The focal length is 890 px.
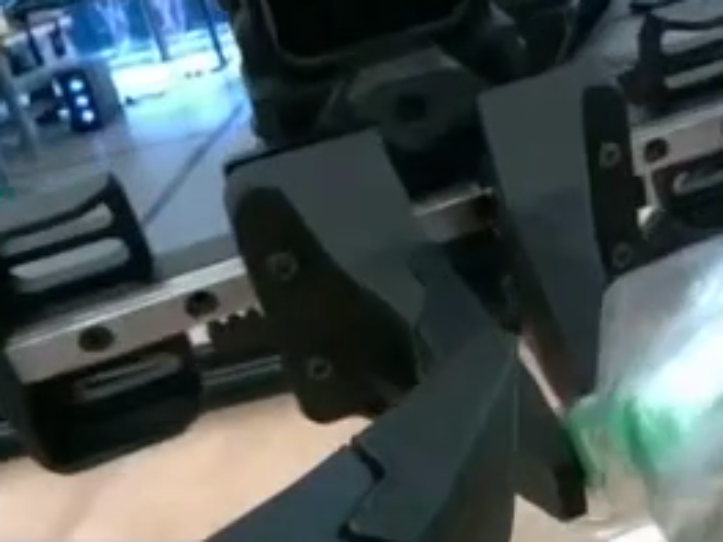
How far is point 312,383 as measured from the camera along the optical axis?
0.182 meters

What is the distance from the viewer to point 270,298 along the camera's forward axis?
0.172 metres

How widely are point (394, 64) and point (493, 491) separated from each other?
0.400ft

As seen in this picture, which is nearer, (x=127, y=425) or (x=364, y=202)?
(x=364, y=202)

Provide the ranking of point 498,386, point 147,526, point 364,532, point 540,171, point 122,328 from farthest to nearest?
point 147,526 > point 122,328 > point 540,171 > point 498,386 > point 364,532

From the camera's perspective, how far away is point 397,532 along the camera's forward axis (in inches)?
2.49

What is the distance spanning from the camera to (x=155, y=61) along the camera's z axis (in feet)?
17.742

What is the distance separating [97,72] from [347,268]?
5453mm

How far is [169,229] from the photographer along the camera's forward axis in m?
3.822

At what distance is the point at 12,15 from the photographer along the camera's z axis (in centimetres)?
515.1

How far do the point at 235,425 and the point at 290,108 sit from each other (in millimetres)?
455

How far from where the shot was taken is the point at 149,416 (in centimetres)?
20.2

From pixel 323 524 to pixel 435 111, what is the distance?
13.0 centimetres

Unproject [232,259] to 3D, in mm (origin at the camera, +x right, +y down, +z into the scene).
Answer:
(-25, -3, 187)

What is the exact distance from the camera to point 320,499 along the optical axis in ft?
0.225

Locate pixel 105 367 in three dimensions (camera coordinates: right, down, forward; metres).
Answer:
(-0.051, 0.019, 0.200)

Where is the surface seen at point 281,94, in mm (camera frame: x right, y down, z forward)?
(-16, -36, 188)

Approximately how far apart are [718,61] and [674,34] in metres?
0.013

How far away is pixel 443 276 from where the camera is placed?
0.148 m

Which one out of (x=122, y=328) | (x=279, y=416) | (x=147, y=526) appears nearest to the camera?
(x=122, y=328)

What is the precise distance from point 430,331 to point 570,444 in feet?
0.098

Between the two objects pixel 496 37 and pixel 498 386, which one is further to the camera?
pixel 496 37
